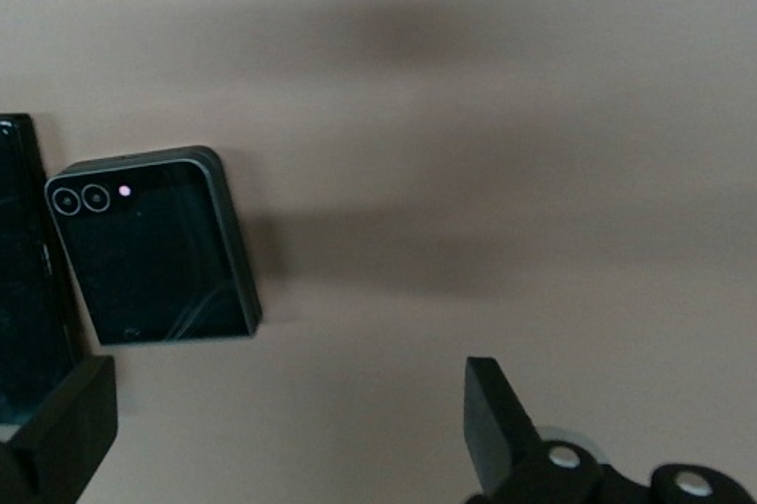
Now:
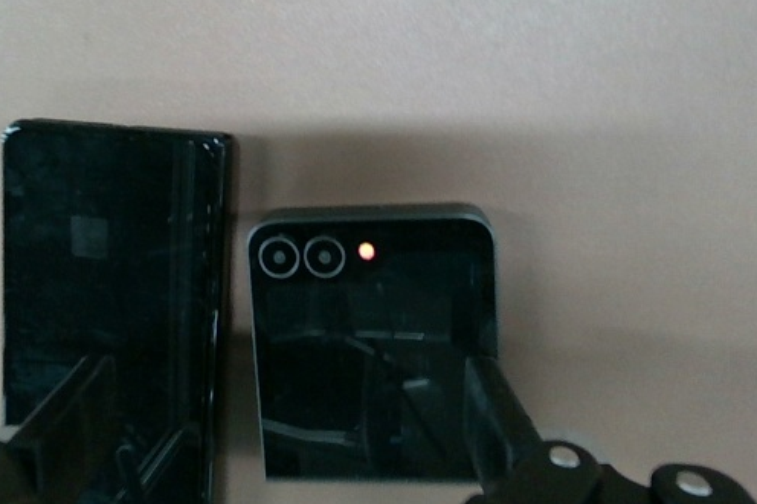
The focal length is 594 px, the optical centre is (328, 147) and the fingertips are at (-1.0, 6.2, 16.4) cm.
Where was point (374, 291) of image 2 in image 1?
[137, 218]
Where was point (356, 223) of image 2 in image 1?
[111, 172]
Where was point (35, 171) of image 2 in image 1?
out of view
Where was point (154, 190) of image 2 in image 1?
out of view
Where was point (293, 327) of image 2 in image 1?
[91, 247]
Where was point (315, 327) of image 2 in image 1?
[105, 245]
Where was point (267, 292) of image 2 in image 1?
[67, 225]
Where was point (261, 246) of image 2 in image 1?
[53, 195]
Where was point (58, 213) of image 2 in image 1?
out of view
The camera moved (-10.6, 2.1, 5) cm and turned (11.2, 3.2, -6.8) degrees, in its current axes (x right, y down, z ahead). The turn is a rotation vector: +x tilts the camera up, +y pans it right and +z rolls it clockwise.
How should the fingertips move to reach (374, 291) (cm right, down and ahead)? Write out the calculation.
In image 1: (137, 218)
Lens distortion: small
Corrected for the turn = (137, 218) rotated by (-11.2, -3.2, 6.8) degrees = (76, 316)
Parallax in x = 76 - 374 = -298 px
Pixels from centre = 76 - 328 = -252 px
Depth = (focal length * move right - pixels from centre * move ahead) / parallax = (594 * (-10.6) - (-252) * 5) / (-298) = (-6296.4 - (-1260)) / (-298) = -5036.4 / (-298) = 16.9 cm
Right of the camera = (x - centre x) * depth / focal length = (374 - 328) * 16.9 / 594 = 1.3 cm
Down from the camera = (y - centre y) * depth / focal length = (291 - 147) * 16.9 / 594 = 4.1 cm
Offset = (right, down, depth) - fingertips = (1.3, 4.1, 16.9) - (-1.0, 6.2, 16.4) = (2.3, -2.1, 0.5) cm
Between the fingers? no
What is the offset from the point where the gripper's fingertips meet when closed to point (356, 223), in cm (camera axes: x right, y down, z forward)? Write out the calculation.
In image 1: (111, 172)
Lens distortion: small
Corrected for the turn = (111, 172) rotated by (-11.2, -3.2, 6.8) degrees = (58, 263)
Parallax in x = 58 - 356 = -298 px
Pixels from centre = 58 - 328 = -270 px
Depth = (focal length * move right - pixels from centre * move ahead) / parallax = (594 * (-10.6) - (-270) * 5) / (-298) = (-6296.4 - (-1350)) / (-298) = -4946.4 / (-298) = 16.6 cm
Right of the camera = (x - centre x) * depth / focal length = (356 - 328) * 16.6 / 594 = 0.8 cm
Down from the camera = (y - centre y) * depth / focal length = (223 - 147) * 16.6 / 594 = 2.1 cm
Offset = (right, down, depth) - fingertips = (0.8, 2.1, 16.6) - (-1.0, 6.2, 16.4) = (1.8, -4.1, 0.2) cm
Between the fingers? no
